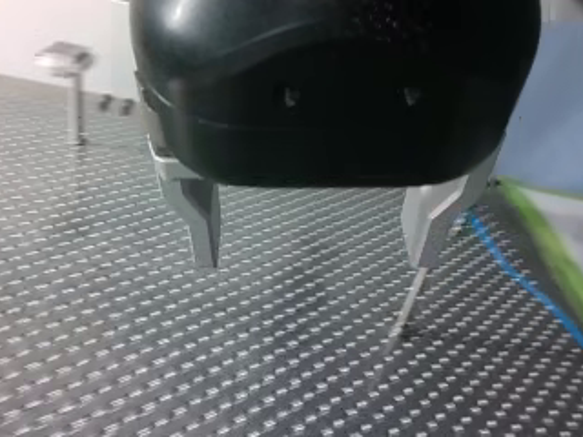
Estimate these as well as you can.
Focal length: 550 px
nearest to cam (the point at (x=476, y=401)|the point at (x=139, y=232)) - the point at (x=476, y=401)
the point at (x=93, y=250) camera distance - 18.9 in
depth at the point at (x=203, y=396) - 14.8 in
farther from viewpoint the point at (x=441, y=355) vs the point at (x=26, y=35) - the point at (x=26, y=35)
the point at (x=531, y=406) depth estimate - 17.3 in
